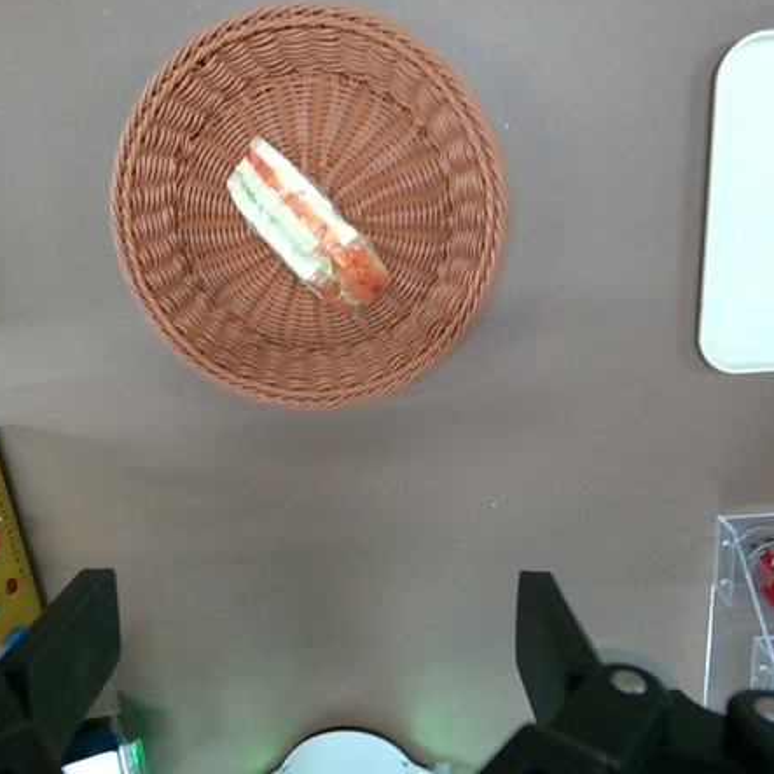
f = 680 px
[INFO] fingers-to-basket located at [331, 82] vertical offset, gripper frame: Up 0.21 m.
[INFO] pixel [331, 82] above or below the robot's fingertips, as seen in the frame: Above.
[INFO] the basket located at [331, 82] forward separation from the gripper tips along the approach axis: 0.39 m.
